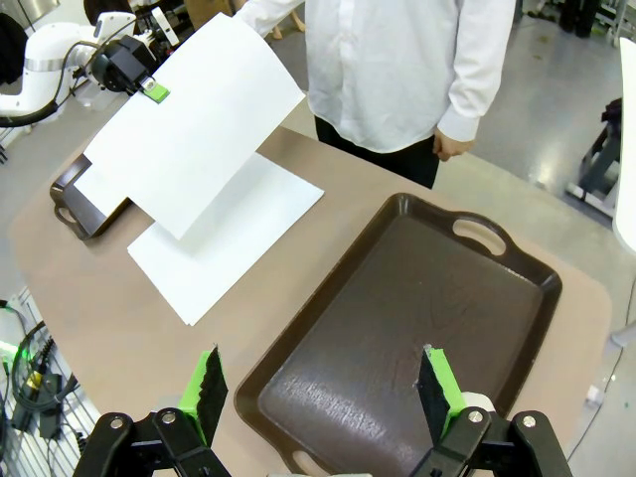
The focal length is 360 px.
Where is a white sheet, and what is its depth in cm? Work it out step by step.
Pixel: (193, 270)
Opposite edges: (158, 288), (280, 167)
Span in pixels = √((280 - 158)² + (288 - 167)²) = 172 px
True span ≈ 30.6 cm
Distance from the camera = focal length · true span / span in pixels = 360 · 30.6 / 172 = 64.0 cm
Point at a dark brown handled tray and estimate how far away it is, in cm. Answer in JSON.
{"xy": [330, 395], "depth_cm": 42.6}
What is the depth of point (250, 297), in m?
0.530
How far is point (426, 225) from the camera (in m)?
0.507
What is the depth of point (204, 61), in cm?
43.7
